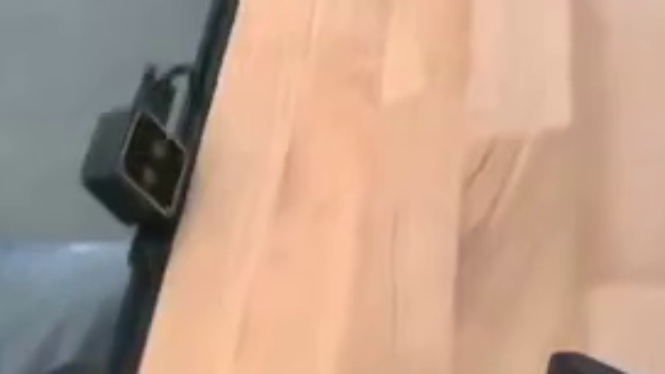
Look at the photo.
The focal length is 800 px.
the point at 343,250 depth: 36.2 centimeters
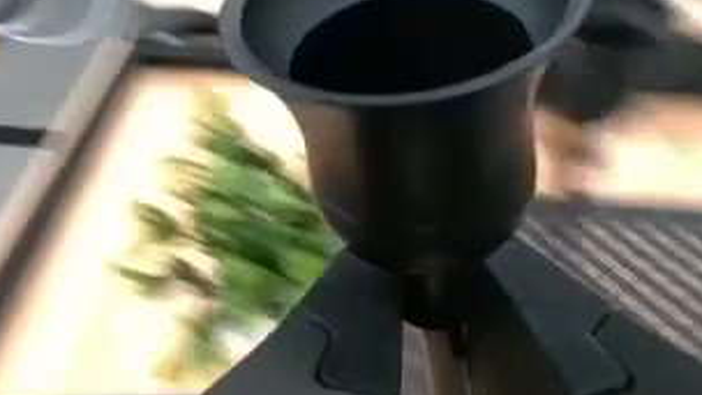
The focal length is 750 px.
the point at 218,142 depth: 42.1 centimeters
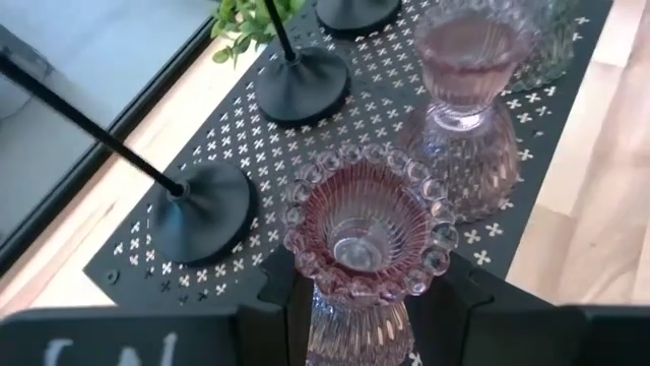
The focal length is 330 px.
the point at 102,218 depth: 39.7 centimeters
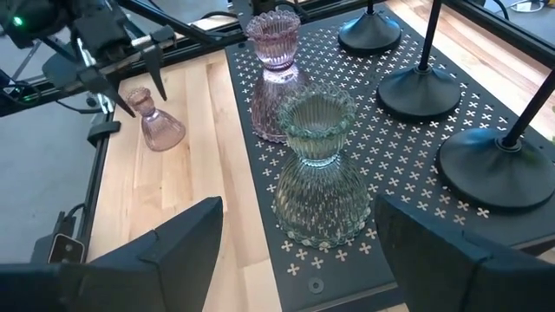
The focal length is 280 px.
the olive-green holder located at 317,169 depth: 15.7 centimeters
